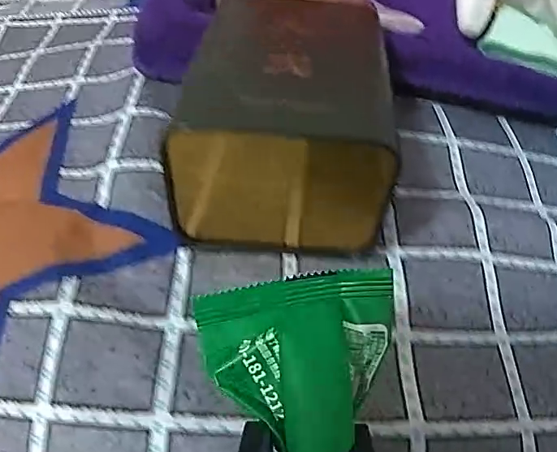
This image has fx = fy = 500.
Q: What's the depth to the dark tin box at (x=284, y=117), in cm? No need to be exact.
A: ~16 centimeters
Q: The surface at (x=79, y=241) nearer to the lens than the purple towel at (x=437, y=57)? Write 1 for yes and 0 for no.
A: 1
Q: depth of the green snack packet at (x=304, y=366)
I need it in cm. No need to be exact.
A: ~11 centimeters
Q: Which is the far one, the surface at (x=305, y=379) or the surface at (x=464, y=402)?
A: the surface at (x=464, y=402)
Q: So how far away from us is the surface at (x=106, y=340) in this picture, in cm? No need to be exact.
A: ~17 centimeters
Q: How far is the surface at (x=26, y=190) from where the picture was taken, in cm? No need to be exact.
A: ~21 centimeters
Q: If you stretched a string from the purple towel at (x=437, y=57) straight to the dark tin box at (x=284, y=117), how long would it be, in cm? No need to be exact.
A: ~14 centimeters
